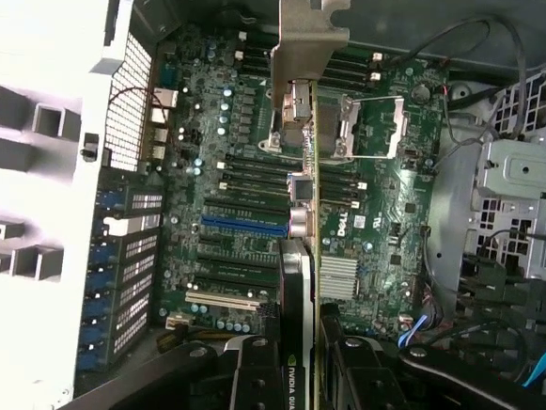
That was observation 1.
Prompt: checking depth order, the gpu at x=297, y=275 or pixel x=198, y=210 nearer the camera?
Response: the gpu at x=297, y=275

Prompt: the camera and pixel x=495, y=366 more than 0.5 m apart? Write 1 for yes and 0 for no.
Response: 0

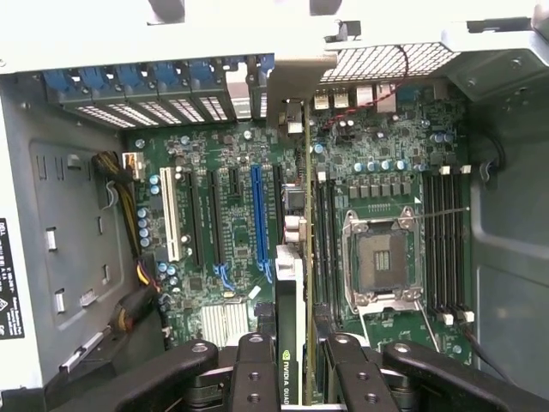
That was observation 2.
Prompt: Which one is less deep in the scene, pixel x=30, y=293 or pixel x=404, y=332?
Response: pixel x=30, y=293

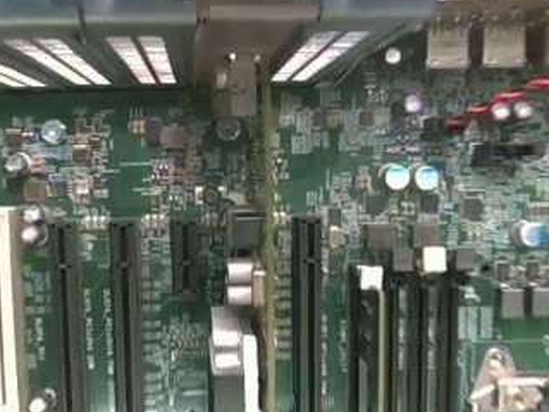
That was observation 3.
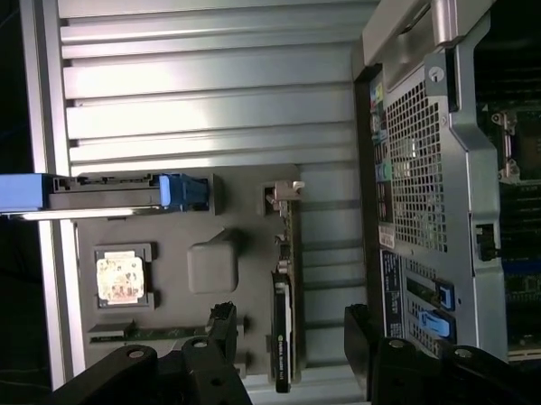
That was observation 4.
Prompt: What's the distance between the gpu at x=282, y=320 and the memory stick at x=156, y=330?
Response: 0.140 m

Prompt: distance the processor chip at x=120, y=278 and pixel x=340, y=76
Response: 0.288 m

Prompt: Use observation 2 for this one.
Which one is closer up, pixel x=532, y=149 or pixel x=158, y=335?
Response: pixel x=532, y=149

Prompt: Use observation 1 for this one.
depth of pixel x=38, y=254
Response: 0.396 m

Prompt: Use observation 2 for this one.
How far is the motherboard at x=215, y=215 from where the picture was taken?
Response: 0.317 m

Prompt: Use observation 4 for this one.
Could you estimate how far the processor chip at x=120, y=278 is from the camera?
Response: 0.331 m

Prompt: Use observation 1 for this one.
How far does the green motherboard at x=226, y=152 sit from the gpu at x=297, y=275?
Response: 0.278 m

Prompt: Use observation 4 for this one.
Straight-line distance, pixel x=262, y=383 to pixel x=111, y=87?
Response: 0.334 m

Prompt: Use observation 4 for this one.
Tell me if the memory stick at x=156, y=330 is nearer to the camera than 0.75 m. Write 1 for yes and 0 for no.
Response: 1

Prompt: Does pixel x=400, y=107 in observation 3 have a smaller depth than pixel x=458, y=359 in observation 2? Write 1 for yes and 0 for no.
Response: 1

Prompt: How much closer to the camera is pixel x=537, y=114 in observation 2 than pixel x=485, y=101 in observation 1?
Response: 0.172 m

